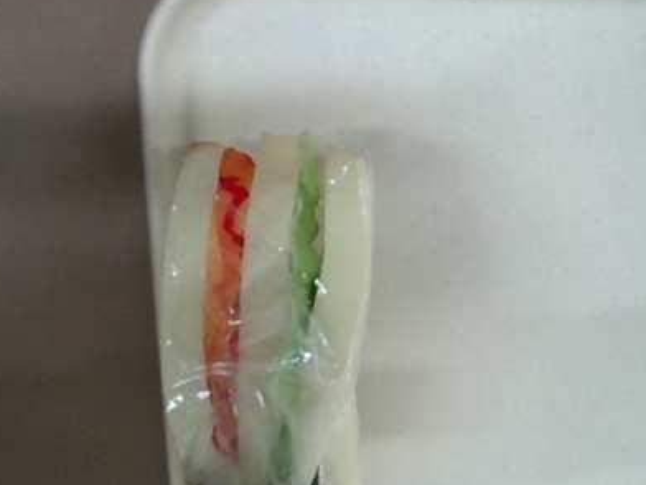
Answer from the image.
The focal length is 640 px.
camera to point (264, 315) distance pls 133 mm
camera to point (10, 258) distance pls 219 mm
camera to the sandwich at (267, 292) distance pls 134 mm
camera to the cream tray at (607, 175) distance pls 206 mm
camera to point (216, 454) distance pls 127 mm
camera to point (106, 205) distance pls 213 mm
